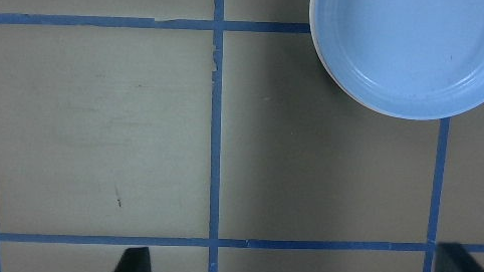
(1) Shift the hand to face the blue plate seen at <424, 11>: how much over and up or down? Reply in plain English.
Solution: 15.4 centimeters to the right and 9.9 centimeters up, roughly.
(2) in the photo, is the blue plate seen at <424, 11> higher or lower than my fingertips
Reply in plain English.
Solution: The blue plate seen at <424, 11> is higher in the photo.
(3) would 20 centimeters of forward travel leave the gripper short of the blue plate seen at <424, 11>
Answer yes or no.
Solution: Yes.
